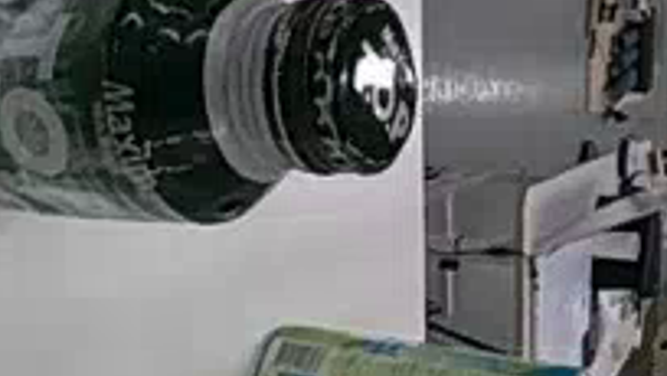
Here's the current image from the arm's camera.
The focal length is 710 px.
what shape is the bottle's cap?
it's round, like a short cylinder.
Depth estimate for the spot at (469, 93), please. [feet] A rough figure will do.
9 ft
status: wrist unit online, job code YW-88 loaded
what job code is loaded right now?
the loaded job code is YW-88.
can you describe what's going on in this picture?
a dark bottle with a black cap shows up sideways at the upper left, against a pale surface. a greenish item with a barcode pokes in at the bottom, and there's a grey area with some blurry white and dark equipment on the right.
What is the depth value of the spot at (482, 138) in feet? A rough figure will do.
10 ft
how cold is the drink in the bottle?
i can't tell its temperature from a photo.
